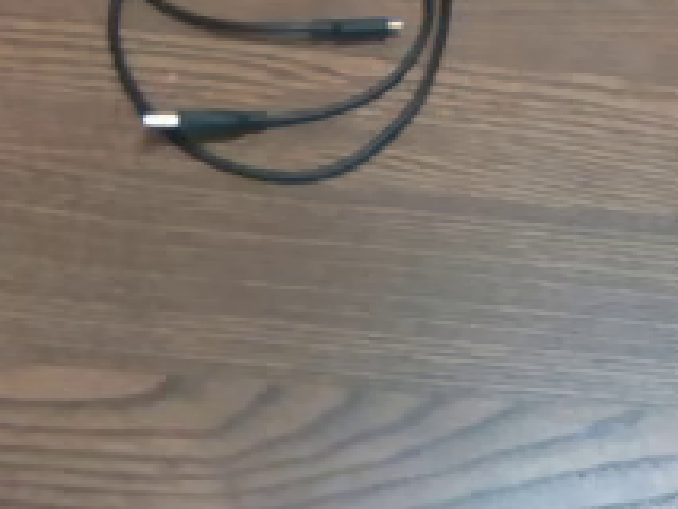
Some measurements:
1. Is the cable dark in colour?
Yes, it looks black.
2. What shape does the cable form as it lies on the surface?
It forms curved, rounded loops.
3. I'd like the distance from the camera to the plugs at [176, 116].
461 millimetres.
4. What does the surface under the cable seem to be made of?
It seems to be made of wood or a wood-look material.
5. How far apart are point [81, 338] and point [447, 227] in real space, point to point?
149 millimetres.
